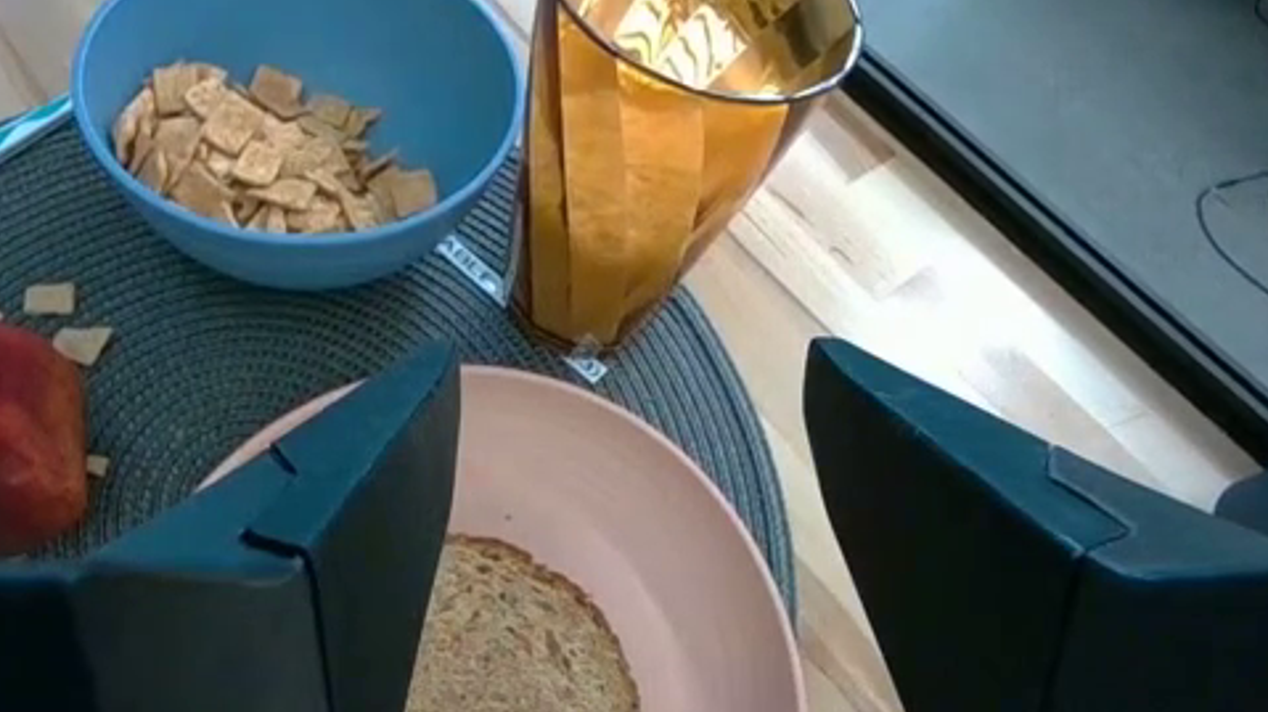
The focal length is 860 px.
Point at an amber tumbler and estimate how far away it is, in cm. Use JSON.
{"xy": [697, 17], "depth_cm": 27.1}
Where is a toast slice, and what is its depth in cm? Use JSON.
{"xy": [520, 655], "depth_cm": 26.7}
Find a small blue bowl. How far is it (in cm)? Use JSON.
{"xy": [321, 6], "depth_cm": 35.4}
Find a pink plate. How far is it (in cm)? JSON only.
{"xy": [581, 485], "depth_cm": 30.1}
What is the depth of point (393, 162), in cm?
35.3
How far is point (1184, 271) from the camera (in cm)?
178.7
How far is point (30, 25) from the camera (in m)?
0.377
